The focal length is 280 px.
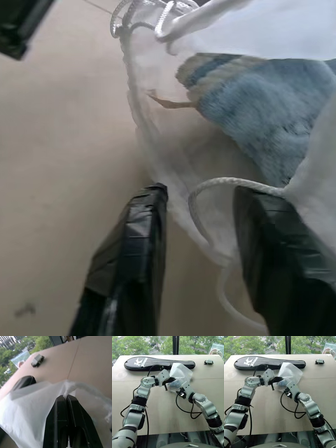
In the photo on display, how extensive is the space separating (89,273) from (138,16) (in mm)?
126

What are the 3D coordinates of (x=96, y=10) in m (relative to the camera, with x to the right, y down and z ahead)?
(-0.072, -0.159, 0.278)

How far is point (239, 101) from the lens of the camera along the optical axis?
11.6cm

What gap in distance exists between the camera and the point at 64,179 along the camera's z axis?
0.517 ft

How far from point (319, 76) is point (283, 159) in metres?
0.04

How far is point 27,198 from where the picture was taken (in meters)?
0.15

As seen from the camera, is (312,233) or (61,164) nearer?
(312,233)

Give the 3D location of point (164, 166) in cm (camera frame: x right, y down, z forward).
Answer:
(-0.2, -0.1, 14.8)

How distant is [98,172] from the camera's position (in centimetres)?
16.1

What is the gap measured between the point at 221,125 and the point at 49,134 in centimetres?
11.6

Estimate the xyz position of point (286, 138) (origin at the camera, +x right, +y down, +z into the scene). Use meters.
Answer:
(0.046, -0.012, 0.107)

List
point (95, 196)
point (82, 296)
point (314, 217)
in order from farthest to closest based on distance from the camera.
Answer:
1. point (95, 196)
2. point (314, 217)
3. point (82, 296)

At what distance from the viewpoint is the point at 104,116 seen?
0.626 ft

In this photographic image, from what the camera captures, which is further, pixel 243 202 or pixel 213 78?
pixel 213 78

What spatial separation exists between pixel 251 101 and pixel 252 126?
11mm

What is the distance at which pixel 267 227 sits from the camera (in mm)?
66

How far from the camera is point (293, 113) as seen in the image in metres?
0.11

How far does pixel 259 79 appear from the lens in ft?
0.38

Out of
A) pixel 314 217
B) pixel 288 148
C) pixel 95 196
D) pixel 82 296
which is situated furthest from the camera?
pixel 95 196

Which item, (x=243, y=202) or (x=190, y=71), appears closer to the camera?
(x=243, y=202)

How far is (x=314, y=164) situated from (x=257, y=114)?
4.5 centimetres

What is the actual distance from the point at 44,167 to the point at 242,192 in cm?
12.4

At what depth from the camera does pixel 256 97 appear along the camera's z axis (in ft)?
0.38
